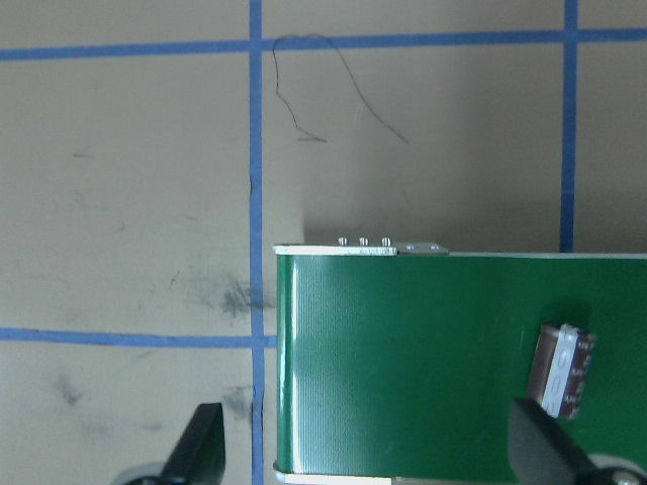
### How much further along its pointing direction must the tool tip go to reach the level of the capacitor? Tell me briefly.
About 12.6 centimeters, forward only.

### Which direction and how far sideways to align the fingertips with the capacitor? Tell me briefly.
13.4 centimeters right to line up with the capacitor.

